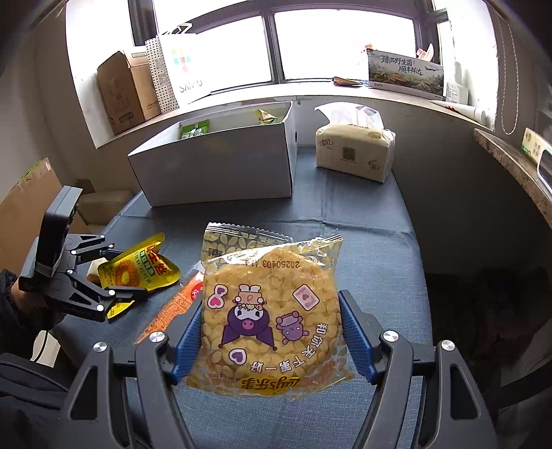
depth at the tissue pack @ (355,148) (cm): 31.4
depth gap the white box @ (220,165) vs the corn cake @ (272,311) (cm): 20.2
range to the surface at (429,296) (cm): 66.0
distance from camera to the surface at (380,94) (cm): 41.5
the tissue pack @ (355,148) to the surface at (425,275) dist (cm): 68.9
3D distance between the surface at (429,296) and the surface at (166,241) (cm): 90.4
the surface at (156,119)/the surface at (166,241) closer to camera: surface at (166,241)
distance from camera to the surface at (246,175) (cm): 30.8
